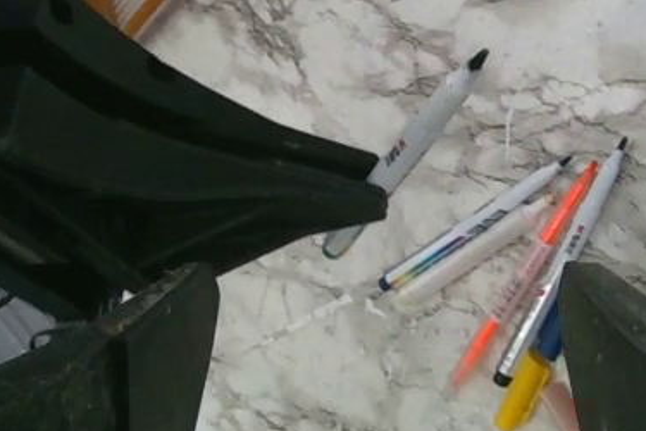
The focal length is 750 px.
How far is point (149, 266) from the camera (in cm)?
22.5
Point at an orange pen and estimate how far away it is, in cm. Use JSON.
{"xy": [517, 290], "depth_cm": 36.6}
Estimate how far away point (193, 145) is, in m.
0.20
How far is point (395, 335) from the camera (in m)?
0.42
